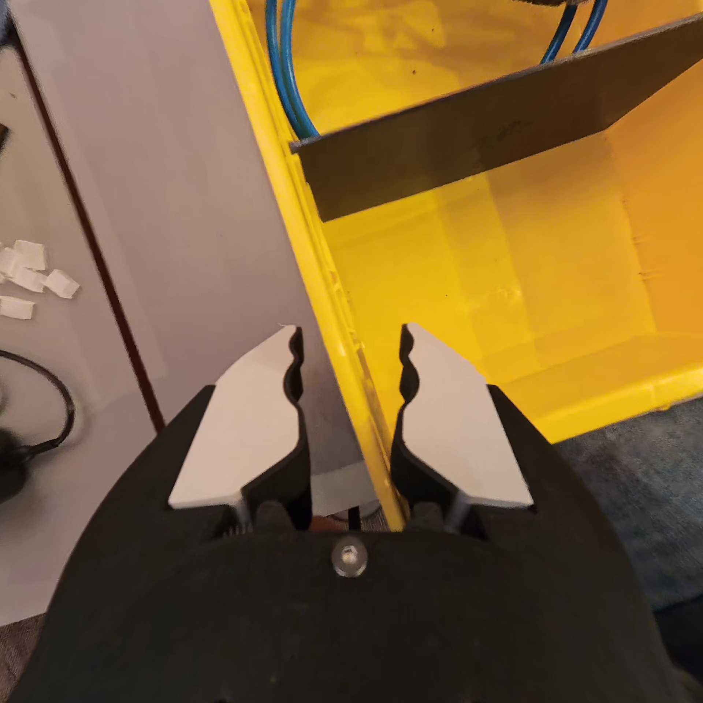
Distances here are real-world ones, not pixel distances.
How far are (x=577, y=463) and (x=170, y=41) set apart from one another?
14.86 inches

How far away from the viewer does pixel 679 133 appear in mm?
151

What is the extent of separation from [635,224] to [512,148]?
0.10 metres

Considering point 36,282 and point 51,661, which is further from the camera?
point 36,282

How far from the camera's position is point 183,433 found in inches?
2.97

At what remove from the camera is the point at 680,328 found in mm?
176

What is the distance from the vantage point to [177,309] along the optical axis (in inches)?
7.17

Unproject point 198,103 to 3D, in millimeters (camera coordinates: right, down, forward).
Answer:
(-91, -147, 175)

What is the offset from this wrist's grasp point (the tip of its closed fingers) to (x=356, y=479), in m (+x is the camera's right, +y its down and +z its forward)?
(0.003, 0.093, 0.048)

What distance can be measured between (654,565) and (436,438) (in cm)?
25.0

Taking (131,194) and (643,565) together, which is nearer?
(131,194)

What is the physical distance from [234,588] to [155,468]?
0.04m

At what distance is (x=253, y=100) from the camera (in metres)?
0.08

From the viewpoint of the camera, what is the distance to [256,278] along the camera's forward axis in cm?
18.3

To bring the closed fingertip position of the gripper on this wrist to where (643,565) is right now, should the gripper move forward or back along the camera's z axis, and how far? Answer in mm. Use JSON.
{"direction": "forward", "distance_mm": 57}

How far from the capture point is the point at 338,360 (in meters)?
0.08

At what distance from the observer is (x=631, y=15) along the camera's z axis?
0.501 ft

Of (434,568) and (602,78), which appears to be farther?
(602,78)

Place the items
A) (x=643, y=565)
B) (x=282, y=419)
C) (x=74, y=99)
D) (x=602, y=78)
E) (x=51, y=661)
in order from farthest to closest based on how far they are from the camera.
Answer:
(x=643, y=565) > (x=74, y=99) > (x=602, y=78) > (x=282, y=419) > (x=51, y=661)

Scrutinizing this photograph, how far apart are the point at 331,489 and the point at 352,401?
130 mm

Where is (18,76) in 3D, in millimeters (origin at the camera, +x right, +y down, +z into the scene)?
(-200, -165, 177)

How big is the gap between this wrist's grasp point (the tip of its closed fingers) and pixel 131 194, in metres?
0.16

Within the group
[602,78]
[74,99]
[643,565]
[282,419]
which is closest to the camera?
[282,419]

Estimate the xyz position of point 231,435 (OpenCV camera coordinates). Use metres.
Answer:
(-0.030, 0.021, 0.075)

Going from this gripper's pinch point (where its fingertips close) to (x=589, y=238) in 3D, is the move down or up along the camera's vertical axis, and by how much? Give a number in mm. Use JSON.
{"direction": "up", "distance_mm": 60}

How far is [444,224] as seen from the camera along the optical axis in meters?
0.18

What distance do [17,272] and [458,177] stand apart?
27.6cm
